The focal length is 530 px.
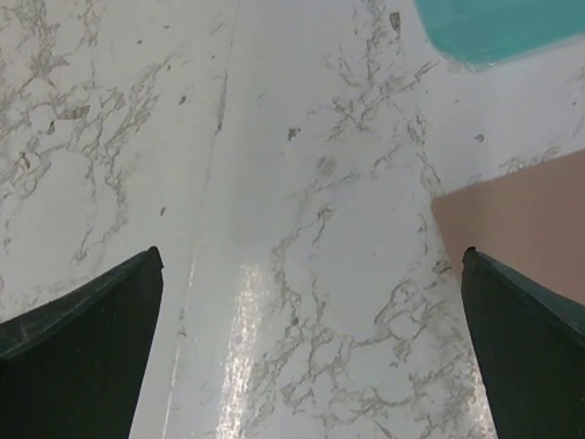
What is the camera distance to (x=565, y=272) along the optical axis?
296 millimetres

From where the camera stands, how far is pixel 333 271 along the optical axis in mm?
332

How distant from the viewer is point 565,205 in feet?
0.989

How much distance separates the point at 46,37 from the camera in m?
0.408

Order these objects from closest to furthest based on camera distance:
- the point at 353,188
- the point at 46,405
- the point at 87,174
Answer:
the point at 46,405, the point at 353,188, the point at 87,174

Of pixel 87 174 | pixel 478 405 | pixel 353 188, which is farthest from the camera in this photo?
pixel 87 174

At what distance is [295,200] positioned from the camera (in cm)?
34.4

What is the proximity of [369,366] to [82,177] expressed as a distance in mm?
238

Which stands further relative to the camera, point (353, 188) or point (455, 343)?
point (353, 188)

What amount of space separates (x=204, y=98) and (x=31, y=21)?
16.5cm

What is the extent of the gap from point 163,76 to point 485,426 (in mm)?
307

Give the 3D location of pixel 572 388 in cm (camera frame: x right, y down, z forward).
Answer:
(4.6, 2.7, 8.5)

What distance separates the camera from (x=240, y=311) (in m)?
0.343

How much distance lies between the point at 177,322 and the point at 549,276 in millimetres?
231

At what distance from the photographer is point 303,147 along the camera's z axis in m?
0.346

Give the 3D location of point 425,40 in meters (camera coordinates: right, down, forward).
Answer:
(0.086, -0.116, 0.335)

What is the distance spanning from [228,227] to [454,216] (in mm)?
144

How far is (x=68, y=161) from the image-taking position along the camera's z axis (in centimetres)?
38.9

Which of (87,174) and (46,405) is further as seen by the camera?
(87,174)

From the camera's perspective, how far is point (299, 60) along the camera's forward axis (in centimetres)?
35.5

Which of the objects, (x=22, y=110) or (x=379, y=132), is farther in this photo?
(x=22, y=110)

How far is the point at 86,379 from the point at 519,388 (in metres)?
0.086

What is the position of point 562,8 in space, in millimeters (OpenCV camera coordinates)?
(169, -131, 316)
